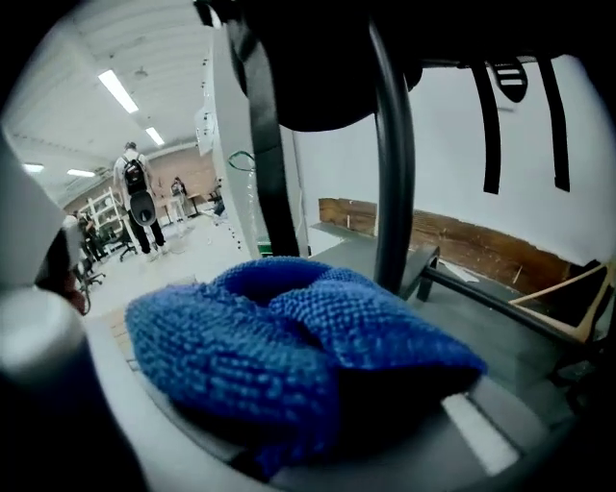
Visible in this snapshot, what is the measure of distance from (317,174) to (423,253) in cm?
72.0

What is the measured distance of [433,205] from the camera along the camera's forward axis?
374 millimetres

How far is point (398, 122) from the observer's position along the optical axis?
0.06 metres

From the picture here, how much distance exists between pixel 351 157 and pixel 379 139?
23.26 inches

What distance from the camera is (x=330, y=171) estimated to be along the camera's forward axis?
2.242 feet

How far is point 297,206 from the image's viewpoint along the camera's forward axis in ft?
3.08

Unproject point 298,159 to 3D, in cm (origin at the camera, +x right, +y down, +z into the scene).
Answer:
(-6.0, -52.3, 83.1)

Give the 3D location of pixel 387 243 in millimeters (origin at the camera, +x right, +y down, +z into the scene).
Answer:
(58, 0, 98)

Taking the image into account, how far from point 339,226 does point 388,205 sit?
0.69 m

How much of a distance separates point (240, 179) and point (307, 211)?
0.46 metres

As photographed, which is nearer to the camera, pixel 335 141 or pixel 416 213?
pixel 416 213

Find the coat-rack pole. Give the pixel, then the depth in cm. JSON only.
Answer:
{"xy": [394, 172], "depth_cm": 7.8}

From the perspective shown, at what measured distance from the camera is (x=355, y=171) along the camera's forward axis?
0.57 meters

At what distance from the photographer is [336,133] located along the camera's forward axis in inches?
22.17

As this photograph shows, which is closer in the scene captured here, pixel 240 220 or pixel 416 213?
pixel 416 213

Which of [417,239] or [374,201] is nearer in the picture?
[417,239]

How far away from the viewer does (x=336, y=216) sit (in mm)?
760

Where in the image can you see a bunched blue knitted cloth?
(289, 335)

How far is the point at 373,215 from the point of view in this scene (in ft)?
1.89
